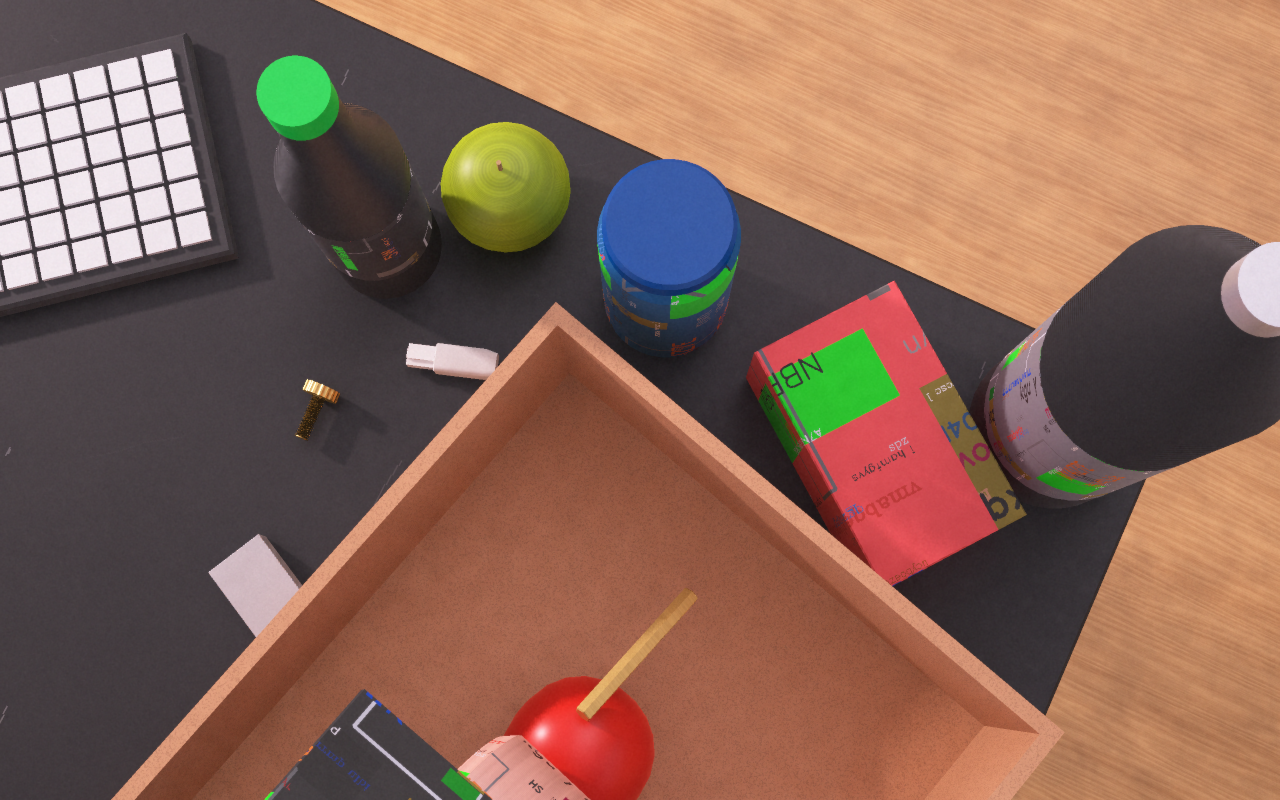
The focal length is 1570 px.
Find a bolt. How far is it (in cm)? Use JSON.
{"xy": [315, 406], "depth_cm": 83.2}
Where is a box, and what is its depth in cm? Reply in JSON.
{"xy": [882, 436], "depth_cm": 77.2}
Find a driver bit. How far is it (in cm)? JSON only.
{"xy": [636, 654], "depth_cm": 75.2}
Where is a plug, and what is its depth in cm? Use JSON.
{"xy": [453, 360], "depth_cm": 83.5}
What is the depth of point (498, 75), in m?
1.596
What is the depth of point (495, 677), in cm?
81.7
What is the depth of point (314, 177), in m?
0.688
